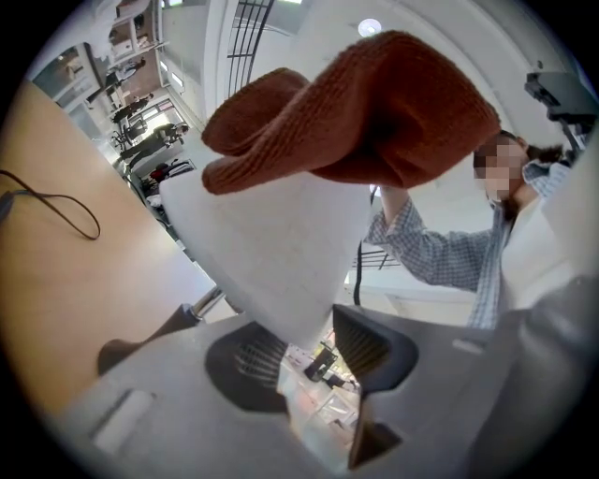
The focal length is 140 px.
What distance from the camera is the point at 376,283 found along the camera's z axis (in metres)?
2.610

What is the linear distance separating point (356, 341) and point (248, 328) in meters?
0.073

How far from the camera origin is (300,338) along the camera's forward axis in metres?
0.089

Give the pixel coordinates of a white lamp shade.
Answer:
(270, 253)

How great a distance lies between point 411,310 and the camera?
2511mm

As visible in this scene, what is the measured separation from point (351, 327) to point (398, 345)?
4.1 centimetres

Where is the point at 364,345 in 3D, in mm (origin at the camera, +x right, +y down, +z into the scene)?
(37, 69, 73)

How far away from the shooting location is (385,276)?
101.39 inches

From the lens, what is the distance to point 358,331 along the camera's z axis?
7.8 cm

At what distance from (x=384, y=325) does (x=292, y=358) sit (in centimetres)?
407.9

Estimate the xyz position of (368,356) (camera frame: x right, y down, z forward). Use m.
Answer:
(0.040, 0.077, 0.070)

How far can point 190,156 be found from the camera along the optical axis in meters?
2.949

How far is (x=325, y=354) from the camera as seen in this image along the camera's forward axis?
3.167 metres

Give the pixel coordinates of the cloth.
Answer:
[366,111]

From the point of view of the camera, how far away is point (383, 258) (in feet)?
10.965
